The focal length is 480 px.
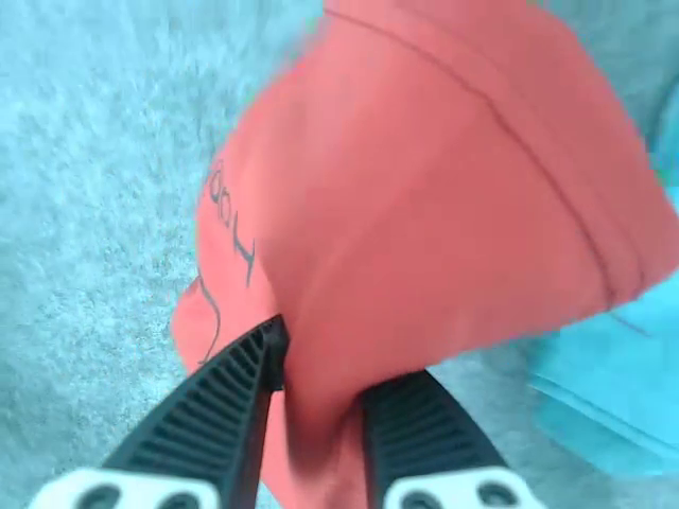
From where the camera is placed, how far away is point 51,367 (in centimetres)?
25.3

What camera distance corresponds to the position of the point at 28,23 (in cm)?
21.5

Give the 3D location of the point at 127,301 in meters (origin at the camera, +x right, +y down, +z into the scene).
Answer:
(-0.112, 0.024, 0.241)

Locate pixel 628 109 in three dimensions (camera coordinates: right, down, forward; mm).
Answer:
(118, -62, 203)

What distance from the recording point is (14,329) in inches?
9.86

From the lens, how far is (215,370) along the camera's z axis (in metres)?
0.10

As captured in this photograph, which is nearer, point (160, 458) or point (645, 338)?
point (160, 458)

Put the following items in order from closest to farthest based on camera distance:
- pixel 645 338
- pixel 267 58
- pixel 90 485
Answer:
pixel 90 485 → pixel 645 338 → pixel 267 58

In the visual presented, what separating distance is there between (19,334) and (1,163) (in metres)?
0.09

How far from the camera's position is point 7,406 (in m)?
0.26

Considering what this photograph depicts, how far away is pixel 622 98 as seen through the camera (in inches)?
7.97

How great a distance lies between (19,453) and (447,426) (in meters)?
0.28

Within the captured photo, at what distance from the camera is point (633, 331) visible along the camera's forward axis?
7.28 inches

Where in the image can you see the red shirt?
(424, 203)

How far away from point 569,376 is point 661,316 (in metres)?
0.04

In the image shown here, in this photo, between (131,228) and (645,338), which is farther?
(131,228)

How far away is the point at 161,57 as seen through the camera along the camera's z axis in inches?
8.42

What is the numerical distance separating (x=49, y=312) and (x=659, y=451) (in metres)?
0.28
